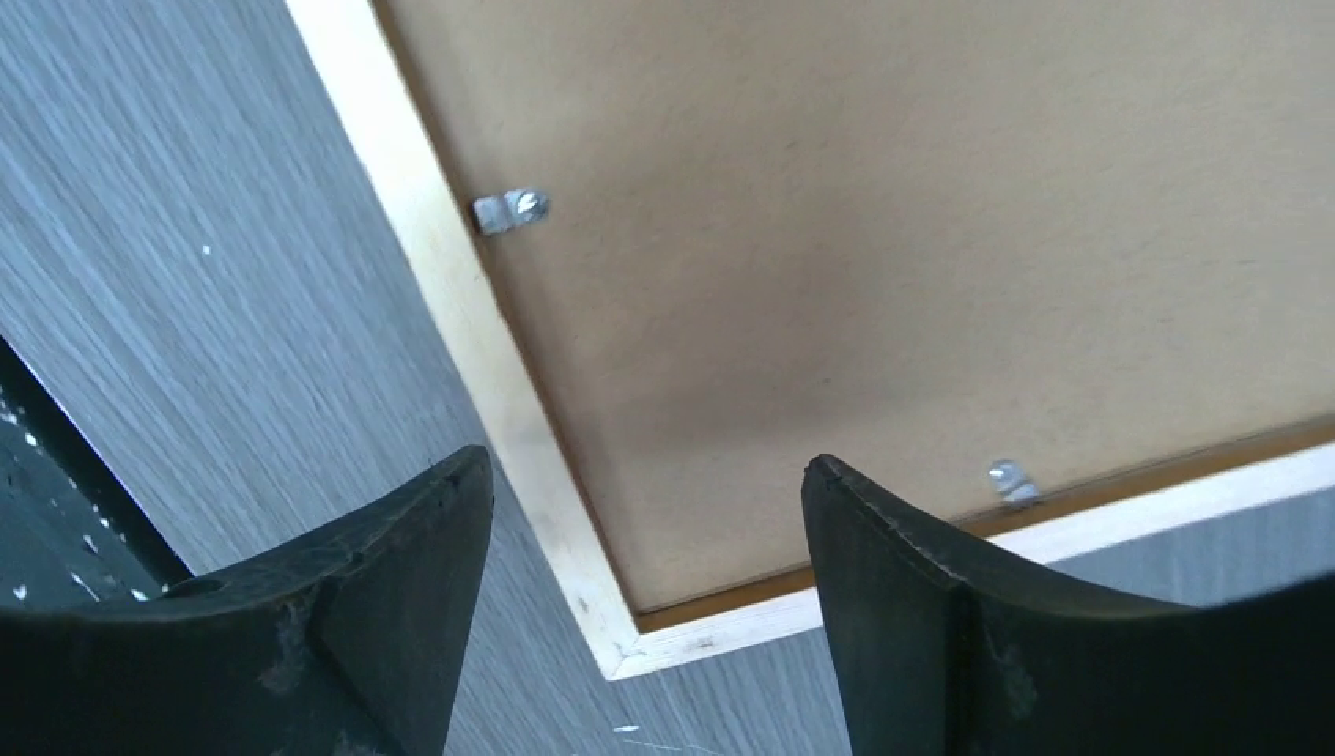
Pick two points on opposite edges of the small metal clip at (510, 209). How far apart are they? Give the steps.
Actual size ≈ 1.7 cm
Endpoints: (476, 219), (548, 200)
Apparent size = √((548 − 476)² + (219 − 200)²) = 74 px
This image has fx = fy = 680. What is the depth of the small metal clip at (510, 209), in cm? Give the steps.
Distance = focal length × actual size ÷ apparent size = 680 × 1.7 ÷ 74 = 15.6 cm
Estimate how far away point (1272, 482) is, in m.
0.192
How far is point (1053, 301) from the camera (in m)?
0.172
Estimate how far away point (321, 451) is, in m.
0.183
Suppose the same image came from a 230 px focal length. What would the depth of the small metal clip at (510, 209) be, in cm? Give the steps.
Distance = focal length × actual size ÷ apparent size = 230 × 1.7 ÷ 74 = 5.3 cm
